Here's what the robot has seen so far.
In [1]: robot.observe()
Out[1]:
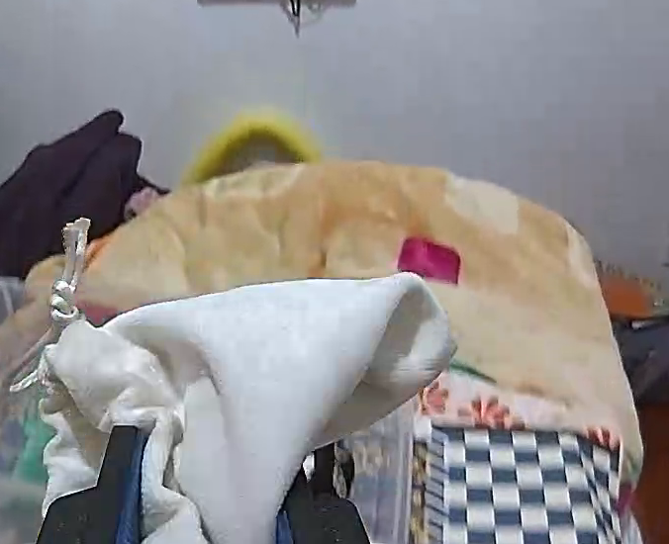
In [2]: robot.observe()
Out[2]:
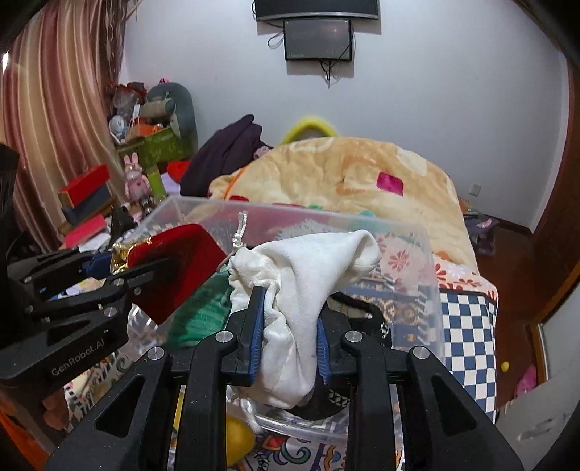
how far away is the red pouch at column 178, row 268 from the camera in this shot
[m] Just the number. 0.144
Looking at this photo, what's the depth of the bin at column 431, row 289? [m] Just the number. 0.120
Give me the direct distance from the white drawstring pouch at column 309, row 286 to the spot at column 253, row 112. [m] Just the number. 1.575
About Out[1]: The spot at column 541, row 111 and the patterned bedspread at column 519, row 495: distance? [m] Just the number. 1.447
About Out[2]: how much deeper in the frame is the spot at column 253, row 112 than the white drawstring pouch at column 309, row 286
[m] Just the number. 1.270
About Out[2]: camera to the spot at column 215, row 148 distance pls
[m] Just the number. 0.790
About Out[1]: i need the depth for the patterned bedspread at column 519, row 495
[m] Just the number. 0.310
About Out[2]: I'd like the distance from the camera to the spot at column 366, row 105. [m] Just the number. 1.141
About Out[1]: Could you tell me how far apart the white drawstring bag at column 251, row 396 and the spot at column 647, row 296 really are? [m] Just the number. 1.611
